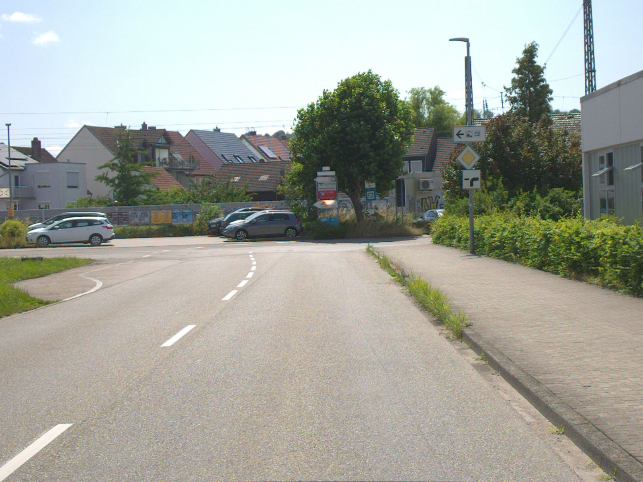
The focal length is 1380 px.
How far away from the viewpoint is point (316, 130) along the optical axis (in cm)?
7637

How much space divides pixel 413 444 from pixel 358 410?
1.51 m

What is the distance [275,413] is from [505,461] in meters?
2.51

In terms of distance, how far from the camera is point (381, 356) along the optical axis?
49.3 ft

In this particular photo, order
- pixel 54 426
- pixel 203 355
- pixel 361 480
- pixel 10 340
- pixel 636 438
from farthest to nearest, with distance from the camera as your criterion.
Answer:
pixel 10 340 → pixel 203 355 → pixel 54 426 → pixel 636 438 → pixel 361 480

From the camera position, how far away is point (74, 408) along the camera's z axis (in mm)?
11027

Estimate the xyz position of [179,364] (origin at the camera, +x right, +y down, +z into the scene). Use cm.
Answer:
(-145, 126, 1411)

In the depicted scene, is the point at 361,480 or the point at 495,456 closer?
the point at 361,480

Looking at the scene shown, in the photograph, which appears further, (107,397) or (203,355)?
(203,355)

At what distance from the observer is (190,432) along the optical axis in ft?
31.7

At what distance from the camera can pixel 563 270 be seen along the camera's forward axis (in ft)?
91.4

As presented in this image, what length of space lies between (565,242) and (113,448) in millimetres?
19504

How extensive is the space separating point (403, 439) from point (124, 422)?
2149 mm

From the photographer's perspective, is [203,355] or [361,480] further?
[203,355]

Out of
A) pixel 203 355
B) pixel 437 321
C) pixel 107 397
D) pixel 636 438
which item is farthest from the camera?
pixel 437 321

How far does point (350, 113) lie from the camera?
74.8 m

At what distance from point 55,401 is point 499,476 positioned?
16.0 ft

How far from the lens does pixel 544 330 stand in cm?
1602

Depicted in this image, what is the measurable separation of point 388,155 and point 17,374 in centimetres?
6055

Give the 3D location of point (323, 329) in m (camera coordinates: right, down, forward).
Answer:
(0.03, 1.18, 18.55)

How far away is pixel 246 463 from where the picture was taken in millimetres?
8455

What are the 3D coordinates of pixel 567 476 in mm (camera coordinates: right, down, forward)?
(1424, 1354, 7962)

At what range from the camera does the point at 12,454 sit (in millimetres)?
8958
